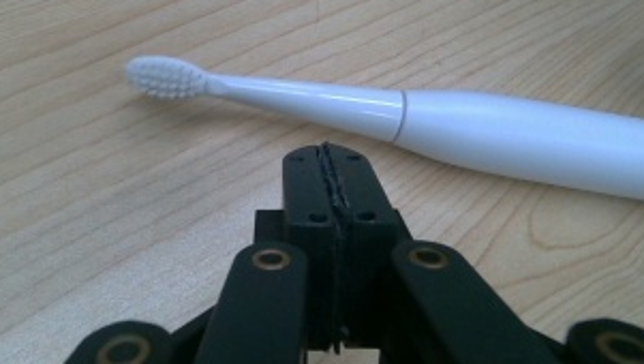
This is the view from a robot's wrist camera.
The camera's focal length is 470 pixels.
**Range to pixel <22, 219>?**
11.8 cm

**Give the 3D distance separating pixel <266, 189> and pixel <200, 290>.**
3.5 cm

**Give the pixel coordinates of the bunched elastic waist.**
I don't see any bunched elastic waist in this image.

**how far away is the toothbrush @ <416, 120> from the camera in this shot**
14.1 cm

